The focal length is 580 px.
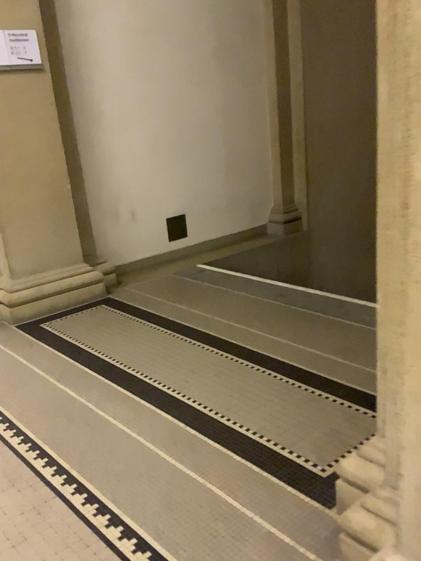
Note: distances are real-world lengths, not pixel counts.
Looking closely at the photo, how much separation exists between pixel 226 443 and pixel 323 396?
532 millimetres

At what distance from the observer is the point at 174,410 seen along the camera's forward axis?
2.58 m

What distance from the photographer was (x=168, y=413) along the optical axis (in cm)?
256

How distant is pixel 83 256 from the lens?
4445mm

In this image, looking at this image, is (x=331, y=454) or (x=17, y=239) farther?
(x=17, y=239)

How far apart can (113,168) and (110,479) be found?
2968 mm

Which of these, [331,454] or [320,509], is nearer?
[320,509]

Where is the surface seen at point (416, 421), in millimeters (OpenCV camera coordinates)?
(418, 285, 1168)

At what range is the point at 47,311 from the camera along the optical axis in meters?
4.00

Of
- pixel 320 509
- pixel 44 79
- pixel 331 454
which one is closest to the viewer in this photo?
pixel 320 509

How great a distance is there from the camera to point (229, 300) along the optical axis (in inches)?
155

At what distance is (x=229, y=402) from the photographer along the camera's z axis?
259 cm

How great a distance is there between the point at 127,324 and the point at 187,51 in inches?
98.8

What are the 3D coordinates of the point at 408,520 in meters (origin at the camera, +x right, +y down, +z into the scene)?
(0.43, 0.52, 1.25)

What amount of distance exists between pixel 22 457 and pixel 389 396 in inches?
59.5

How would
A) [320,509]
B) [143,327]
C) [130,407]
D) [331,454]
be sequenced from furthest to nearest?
[143,327], [130,407], [331,454], [320,509]

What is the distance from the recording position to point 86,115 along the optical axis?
4.38 meters

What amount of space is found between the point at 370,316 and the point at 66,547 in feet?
7.39

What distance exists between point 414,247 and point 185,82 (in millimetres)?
4207

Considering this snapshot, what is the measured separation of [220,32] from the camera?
503 cm

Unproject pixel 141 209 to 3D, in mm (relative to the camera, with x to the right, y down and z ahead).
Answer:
(-571, -586, 4822)

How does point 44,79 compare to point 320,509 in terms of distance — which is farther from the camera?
point 44,79

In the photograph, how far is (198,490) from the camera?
2.01 meters
